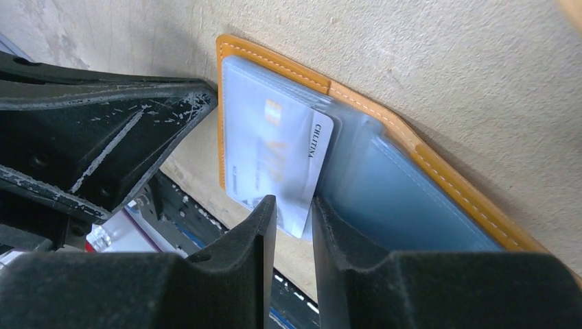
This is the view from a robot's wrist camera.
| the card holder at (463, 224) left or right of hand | Right |
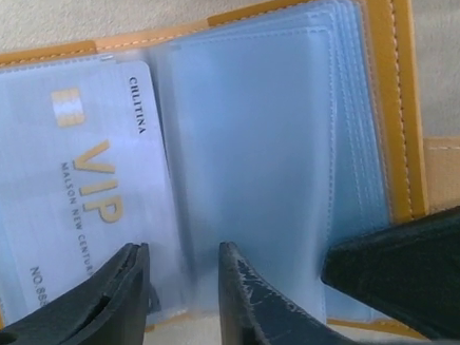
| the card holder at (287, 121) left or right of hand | Right |
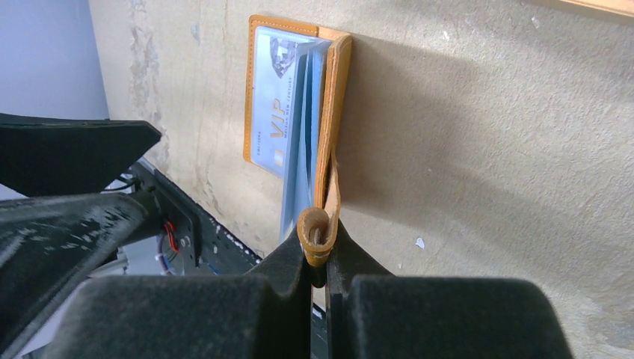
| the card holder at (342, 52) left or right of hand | Right |
